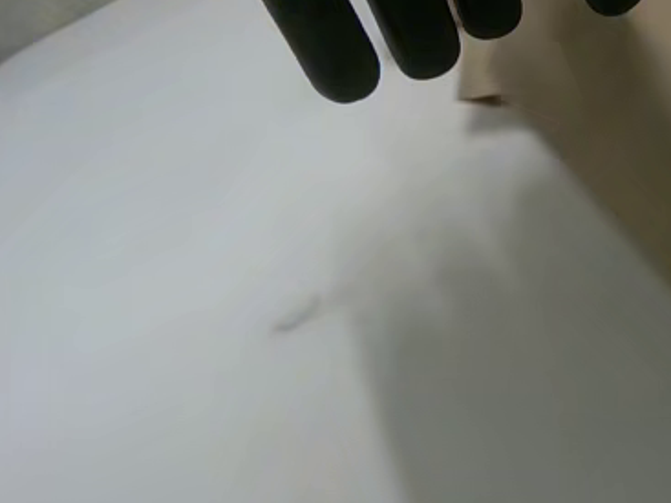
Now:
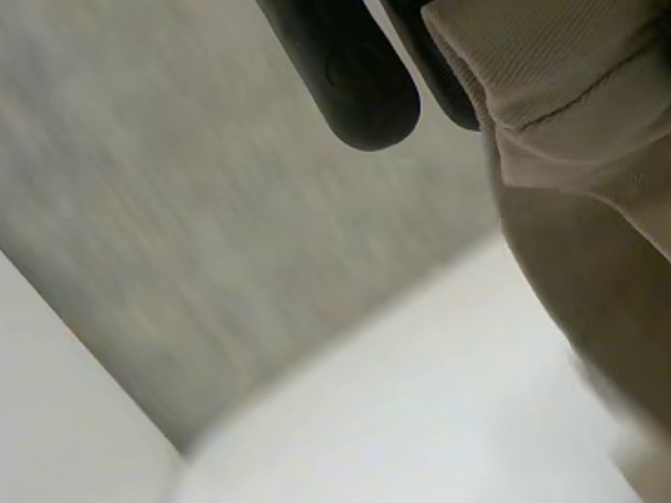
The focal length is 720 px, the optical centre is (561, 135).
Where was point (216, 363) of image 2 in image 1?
[23, 0]
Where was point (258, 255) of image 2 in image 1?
out of view
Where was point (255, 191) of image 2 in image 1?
out of view
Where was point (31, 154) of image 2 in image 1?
out of view
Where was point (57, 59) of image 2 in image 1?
out of view
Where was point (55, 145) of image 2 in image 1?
out of view
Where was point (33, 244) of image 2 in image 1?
out of view
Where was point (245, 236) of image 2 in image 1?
out of view
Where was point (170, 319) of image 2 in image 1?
out of view
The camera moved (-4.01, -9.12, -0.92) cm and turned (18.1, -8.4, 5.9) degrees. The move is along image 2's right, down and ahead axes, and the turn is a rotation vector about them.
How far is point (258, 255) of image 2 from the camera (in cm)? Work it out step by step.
Match in image 1: out of view, so can't triangulate
Depth ≈ 72.1 cm
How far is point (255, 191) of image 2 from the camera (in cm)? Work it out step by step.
Match in image 1: out of view, so can't triangulate
Depth ≈ 71.1 cm
